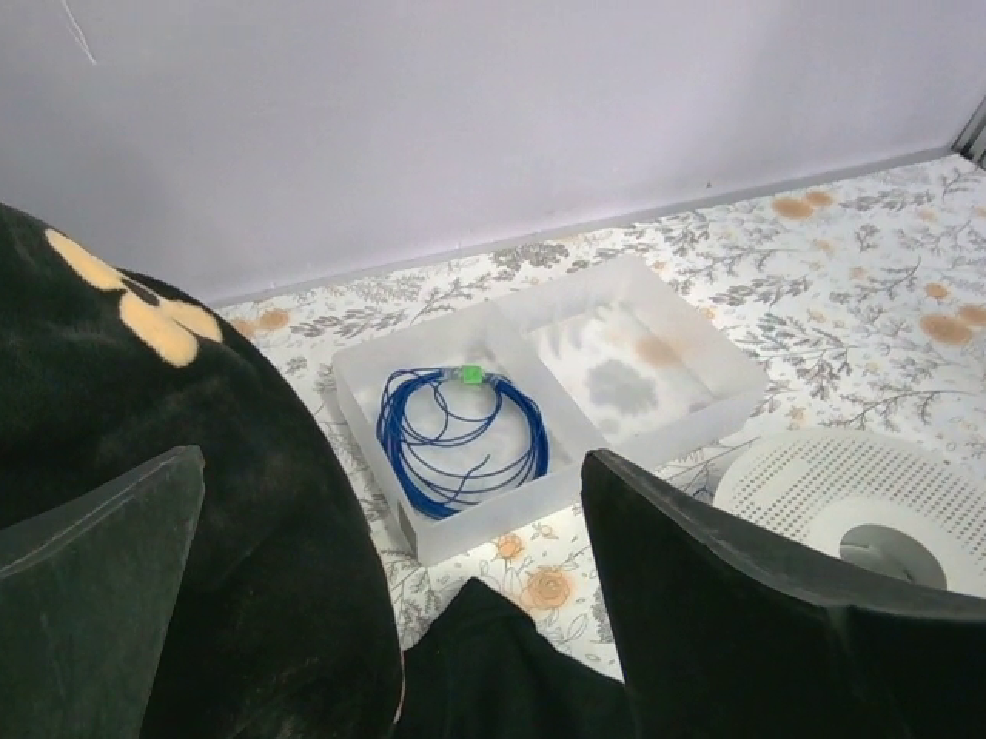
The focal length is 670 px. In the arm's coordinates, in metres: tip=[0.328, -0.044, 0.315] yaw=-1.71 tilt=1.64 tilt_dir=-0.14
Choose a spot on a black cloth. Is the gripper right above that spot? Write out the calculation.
Black cloth: pixel (496, 685)
Where the gripper would land: below the picture
Error right in the picture ≈ 0.043 m
Error up in the picture ≈ 0.046 m
Picture right, in the arm's axes = (cos(yaw), sin(yaw)) = (cos(-1.71), sin(-1.71)) = (-0.139, -0.990)
Picture up, in the arm's axes = (-sin(yaw), cos(yaw)) = (0.990, -0.139)
Move = error right × picture right + error up × picture up = 0.043 × (-0.139, -0.990) + 0.046 × (0.990, -0.139) = (0.040, -0.049) m
Target = tip + move = (0.328, -0.044) + (0.040, -0.049) = (0.368, -0.093) m
Distance to move = √(0.040² + (-0.049)²) = 0.063 m
Lined up (within 0.02 m)? 0.063 ≥ 0.02, so no
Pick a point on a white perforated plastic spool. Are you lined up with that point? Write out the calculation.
White perforated plastic spool: pixel (818, 484)
Where the gripper would land: below the picture
Error right in the picture ≈ 0.254 m
Error up in the picture ≈ 0.150 m
Picture right, in the arm's axes = (cos(yaw), sin(yaw)) = (cos(-1.71), sin(-1.71)) = (-0.139, -0.990)
Picture up, in the arm's axes = (-sin(yaw), cos(yaw)) = (0.990, -0.139)
Move = error right × picture right + error up × picture up = 0.254 × (-0.139, -0.990) + 0.150 × (0.990, -0.139) = (0.113, -0.272) m
Target = tip + move = (0.328, -0.044) + (0.113, -0.272) = (0.441, -0.316) m
Distance to move = √(0.113² + (-0.272)²) = 0.295 m
Lined up (within 0.02 m)? 0.295 ≥ 0.02, so no
